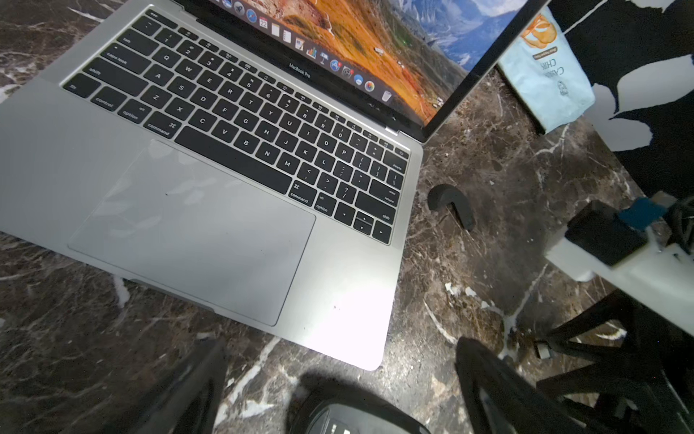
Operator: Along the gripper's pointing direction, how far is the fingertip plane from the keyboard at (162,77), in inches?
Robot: ~6.5 inches
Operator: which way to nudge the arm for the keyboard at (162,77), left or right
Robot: Left
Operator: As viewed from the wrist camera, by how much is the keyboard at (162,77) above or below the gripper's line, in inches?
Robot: Up: 3.5 inches
